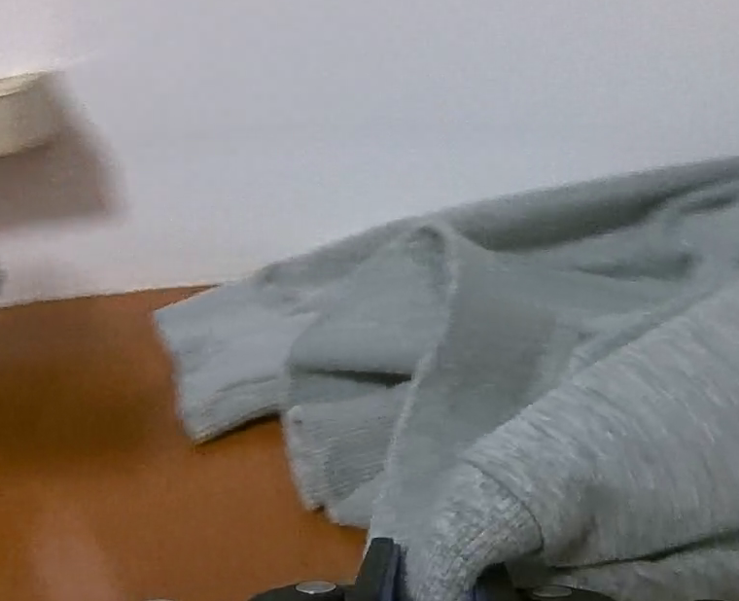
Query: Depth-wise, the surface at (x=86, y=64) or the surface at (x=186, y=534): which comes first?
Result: surface at (x=186, y=534)
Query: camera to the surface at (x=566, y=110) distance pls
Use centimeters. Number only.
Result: 31.7
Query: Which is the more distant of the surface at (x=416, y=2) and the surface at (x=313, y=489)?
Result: surface at (x=416, y=2)
